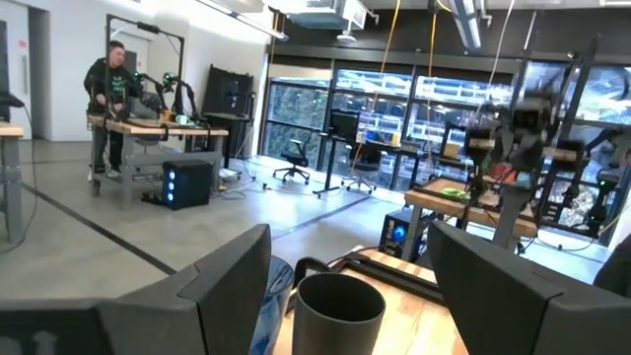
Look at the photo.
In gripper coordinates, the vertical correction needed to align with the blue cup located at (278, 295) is 15 cm down.
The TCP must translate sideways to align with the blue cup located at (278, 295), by 5 cm to the left.
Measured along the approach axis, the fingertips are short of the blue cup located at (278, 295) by 15 cm.
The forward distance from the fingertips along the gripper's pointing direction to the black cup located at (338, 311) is 15 cm.
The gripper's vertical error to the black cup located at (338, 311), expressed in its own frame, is 17 cm down.
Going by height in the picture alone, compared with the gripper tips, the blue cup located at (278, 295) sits lower.
